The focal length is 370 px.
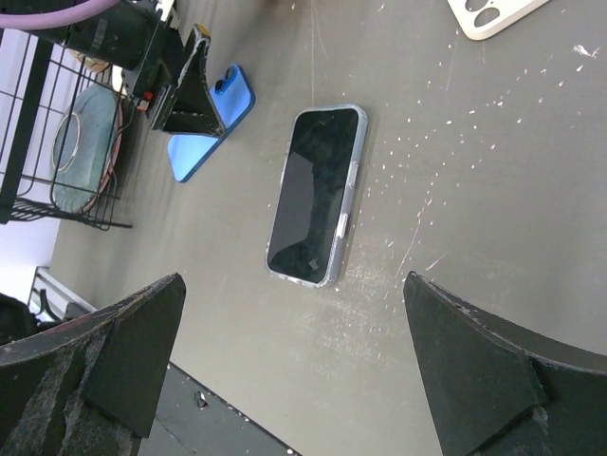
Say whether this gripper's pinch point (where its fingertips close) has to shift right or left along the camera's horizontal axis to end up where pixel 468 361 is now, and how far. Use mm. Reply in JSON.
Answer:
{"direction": "right", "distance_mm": 46}

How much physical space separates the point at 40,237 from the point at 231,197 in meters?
0.56

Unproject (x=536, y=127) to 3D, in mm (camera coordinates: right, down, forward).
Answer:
(143, -63, 225)

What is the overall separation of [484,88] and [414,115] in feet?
0.16

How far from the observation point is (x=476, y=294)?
232 mm

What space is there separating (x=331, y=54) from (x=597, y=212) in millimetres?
246

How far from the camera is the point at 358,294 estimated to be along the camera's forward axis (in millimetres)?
283

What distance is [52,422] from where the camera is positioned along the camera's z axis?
7.0 cm

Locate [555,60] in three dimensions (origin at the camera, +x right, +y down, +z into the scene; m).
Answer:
(0.154, -0.104, 0.224)

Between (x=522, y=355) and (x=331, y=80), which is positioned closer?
(x=522, y=355)

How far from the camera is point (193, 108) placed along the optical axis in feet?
1.19

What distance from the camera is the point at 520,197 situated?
0.23 metres

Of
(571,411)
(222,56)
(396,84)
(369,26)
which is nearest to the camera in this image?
(571,411)

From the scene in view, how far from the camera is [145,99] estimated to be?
0.34 m

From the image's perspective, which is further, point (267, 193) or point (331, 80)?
point (267, 193)

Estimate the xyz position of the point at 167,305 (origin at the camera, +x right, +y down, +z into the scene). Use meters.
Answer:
(-0.048, 0.026, 0.129)

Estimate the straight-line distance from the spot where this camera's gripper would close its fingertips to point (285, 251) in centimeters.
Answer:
17.5

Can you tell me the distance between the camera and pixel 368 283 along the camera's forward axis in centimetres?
28.0

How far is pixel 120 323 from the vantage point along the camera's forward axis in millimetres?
96

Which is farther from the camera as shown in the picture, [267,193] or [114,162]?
[114,162]

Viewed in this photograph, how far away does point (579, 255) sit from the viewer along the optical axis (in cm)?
20.2

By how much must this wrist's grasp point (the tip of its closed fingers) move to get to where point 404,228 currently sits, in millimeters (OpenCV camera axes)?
(77, -22, 119)

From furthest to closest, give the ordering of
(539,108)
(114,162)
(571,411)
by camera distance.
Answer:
(114,162) → (539,108) → (571,411)

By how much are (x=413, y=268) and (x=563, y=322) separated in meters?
0.09

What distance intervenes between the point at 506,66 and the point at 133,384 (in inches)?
10.75

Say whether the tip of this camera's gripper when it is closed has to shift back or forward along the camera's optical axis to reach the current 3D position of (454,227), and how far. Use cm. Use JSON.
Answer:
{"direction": "forward", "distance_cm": 9.7}

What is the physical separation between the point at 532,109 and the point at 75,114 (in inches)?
23.47
